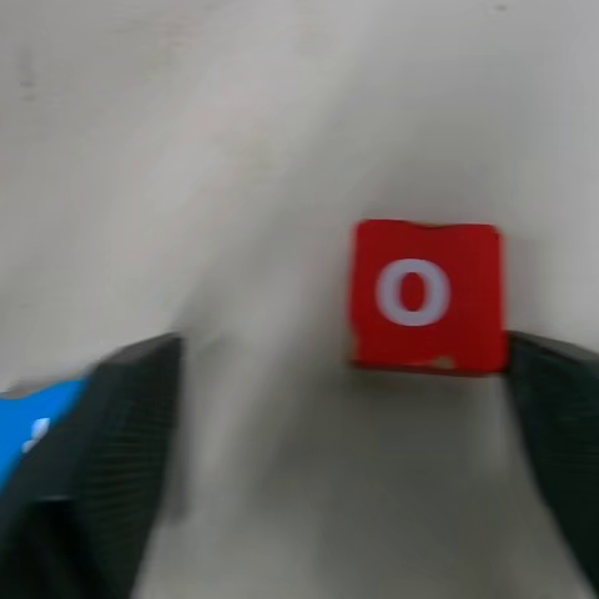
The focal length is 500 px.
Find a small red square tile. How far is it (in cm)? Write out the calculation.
Pixel: (426, 286)
Endpoints: (349, 293), (503, 301)
Apparent size = √((503 - 349)² + (301 - 293)²) = 154 px
Real size ≈ 3.0 cm
Depth = focal length × real size / apparent size = 500 × 3.0 / 154 = 9.7 cm
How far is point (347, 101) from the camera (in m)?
0.122
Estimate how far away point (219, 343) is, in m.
0.109
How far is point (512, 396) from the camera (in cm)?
9.4
